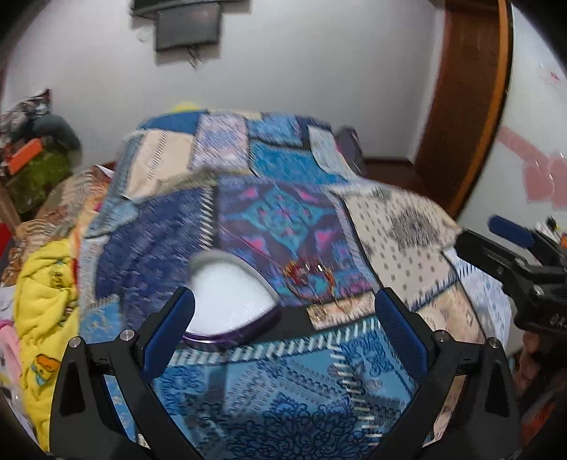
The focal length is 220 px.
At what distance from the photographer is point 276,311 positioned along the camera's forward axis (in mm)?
214

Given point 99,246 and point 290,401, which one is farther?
point 99,246

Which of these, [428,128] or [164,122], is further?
[428,128]

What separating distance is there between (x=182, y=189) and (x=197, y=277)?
0.186m

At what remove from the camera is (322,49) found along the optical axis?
1.108 meters

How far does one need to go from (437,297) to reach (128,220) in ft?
1.554

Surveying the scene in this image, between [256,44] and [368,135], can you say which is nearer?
[256,44]

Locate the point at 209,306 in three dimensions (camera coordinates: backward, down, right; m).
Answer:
(-0.185, 0.073, -0.069)

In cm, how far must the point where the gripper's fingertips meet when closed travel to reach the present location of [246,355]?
9.4

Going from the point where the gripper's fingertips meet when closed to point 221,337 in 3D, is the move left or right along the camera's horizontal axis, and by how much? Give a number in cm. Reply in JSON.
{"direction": "left", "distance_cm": 5.5}

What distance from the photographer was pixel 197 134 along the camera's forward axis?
2.054 feet

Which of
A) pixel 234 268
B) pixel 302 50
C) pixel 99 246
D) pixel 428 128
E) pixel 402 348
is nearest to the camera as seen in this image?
pixel 402 348

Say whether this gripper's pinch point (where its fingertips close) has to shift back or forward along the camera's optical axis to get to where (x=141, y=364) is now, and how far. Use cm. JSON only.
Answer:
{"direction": "back", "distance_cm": 7.7}

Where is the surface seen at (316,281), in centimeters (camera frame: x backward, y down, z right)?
(-25.9, 6.6, 4.0)

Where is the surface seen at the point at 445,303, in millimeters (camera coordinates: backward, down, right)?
(-205, 94, 202)

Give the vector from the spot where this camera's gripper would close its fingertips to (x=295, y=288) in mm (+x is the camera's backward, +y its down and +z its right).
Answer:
(-115, 36, 13)

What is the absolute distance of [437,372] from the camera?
0.045 metres

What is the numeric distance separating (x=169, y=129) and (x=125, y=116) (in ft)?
3.027

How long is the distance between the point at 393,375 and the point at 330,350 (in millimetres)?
71

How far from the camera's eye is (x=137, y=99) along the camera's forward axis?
0.986 metres

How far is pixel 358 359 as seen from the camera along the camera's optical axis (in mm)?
175

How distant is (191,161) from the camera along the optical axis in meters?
0.558

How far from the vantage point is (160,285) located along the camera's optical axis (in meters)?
0.213

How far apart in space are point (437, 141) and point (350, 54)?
43.92 inches

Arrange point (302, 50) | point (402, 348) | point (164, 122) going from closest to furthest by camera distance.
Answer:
point (402, 348)
point (164, 122)
point (302, 50)

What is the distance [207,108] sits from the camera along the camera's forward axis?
121.9 centimetres

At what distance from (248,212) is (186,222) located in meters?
0.089
